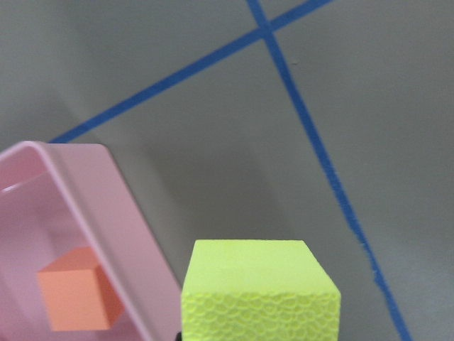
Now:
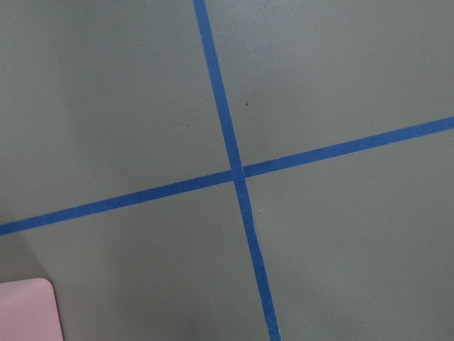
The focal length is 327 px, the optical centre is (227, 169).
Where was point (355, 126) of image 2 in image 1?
out of view
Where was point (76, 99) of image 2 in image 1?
out of view
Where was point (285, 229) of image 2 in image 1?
[320, 71]
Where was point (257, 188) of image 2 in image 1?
[286, 39]
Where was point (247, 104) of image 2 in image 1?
out of view
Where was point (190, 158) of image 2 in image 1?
[218, 27]
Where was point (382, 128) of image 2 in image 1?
out of view
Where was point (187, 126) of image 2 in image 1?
out of view
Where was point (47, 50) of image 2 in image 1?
out of view
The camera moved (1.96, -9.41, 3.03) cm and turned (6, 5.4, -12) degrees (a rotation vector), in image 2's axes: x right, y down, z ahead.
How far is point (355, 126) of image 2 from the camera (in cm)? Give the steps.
Same point in image 1: out of view, so can't triangulate
Depth by eye ≈ 28.1 cm
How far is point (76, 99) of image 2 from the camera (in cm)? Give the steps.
Same point in image 1: out of view, so can't triangulate
Depth by eye ≈ 29.3 cm
